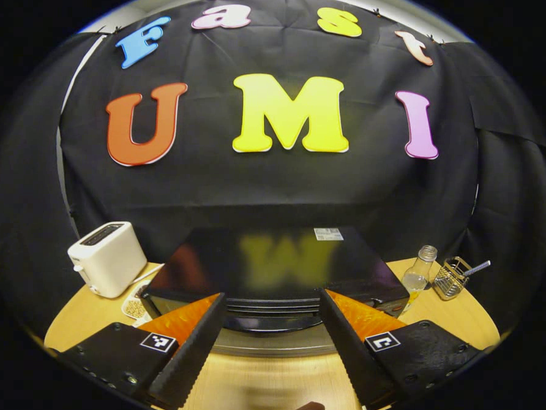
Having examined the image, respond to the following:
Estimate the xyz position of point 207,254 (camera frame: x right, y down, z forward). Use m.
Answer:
(-0.104, 0.088, 0.287)

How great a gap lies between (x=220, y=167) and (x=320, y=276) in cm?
44.6

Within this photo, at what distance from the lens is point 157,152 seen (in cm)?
51.5

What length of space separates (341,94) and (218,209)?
561 millimetres

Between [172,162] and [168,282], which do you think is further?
[172,162]

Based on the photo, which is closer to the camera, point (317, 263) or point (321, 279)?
point (321, 279)

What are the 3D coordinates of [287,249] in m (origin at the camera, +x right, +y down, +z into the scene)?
(0.024, 0.080, 0.305)

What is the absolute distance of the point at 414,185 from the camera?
567 mm

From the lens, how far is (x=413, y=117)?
1.592 ft

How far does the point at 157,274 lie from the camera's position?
0.222 metres

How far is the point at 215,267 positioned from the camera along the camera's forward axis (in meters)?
0.252

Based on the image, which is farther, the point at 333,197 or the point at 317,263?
the point at 333,197

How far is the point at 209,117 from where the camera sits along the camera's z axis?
50.3 cm

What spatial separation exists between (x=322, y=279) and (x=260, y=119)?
0.493m

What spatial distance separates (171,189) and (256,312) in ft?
1.689

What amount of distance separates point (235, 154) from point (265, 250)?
35.7 cm

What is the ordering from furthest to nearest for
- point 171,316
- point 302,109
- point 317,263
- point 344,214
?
point 344,214, point 302,109, point 317,263, point 171,316

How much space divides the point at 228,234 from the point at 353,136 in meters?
0.475

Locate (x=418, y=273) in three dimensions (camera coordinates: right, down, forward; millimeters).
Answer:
(280, 146, 276)

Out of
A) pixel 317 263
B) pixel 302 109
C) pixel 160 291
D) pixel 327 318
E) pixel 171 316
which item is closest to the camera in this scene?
pixel 171 316

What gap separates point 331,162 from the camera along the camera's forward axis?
555 mm

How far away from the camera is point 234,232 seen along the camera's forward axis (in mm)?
374

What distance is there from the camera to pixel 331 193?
57.9 centimetres
